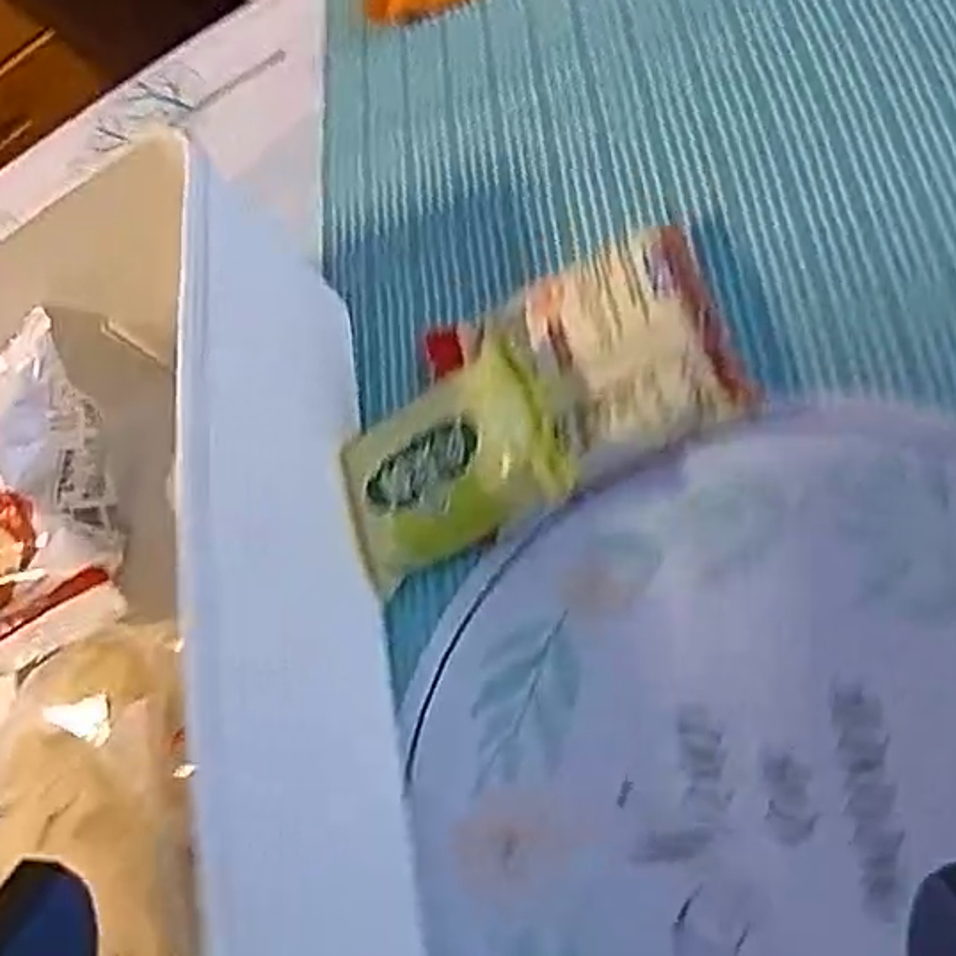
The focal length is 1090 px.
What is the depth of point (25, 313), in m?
0.329
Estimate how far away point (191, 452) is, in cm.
22.6
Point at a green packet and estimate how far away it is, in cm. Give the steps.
Location: (473, 455)
Endpoints: (353, 516), (548, 412)
Apparent size = √((548 − 353)² + (516 − 412)²) = 221 px
Physical size ≈ 5.9 cm
Distance from the camera = focal length × physical size ÷ apparent size = 1090 × 5.9 ÷ 221 = 29.1 cm
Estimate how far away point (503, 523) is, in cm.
27.9
